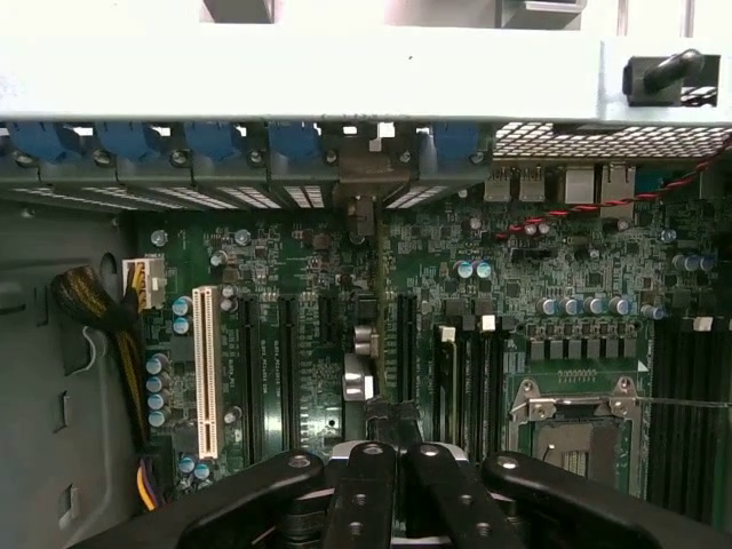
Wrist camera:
> What's the length of the vector from the spot at (x=463, y=426) to the spot at (x=627, y=97) (m)? Reply in plain English.
A straight line from the spot at (x=463, y=426) to the spot at (x=627, y=97) would be 0.193 m long.
> Which is more close to camera, the spot at (x=38, y=316) or the spot at (x=699, y=366)? Reply in plain English.
In the comparison between the spot at (x=38, y=316) and the spot at (x=699, y=366), the closer to the camera is the spot at (x=38, y=316).
> Ranking the spot at (x=463, y=426) and the spot at (x=627, y=97) by distance from the camera, which comes out farther? Reply in plain English.
In this photo, of the spot at (x=463, y=426) and the spot at (x=627, y=97), the more distant one is the spot at (x=463, y=426).
> I'd like to know which is nearer the camera: the spot at (x=492, y=127) or the spot at (x=247, y=453). Reply in plain English.
In the depth comparison of the spot at (x=492, y=127) and the spot at (x=247, y=453), the closer one is the spot at (x=492, y=127).
> What depth does the camera see the spot at (x=611, y=29) at (m)? Reply in plain English.
In this image, the depth of the spot at (x=611, y=29) is roughly 0.254 m.
> Length of the straight line joining the spot at (x=492, y=127) and the spot at (x=611, y=29) (m)? Reply in plain English.
The 3D distance between the spot at (x=492, y=127) and the spot at (x=611, y=29) comes to 0.197 m.
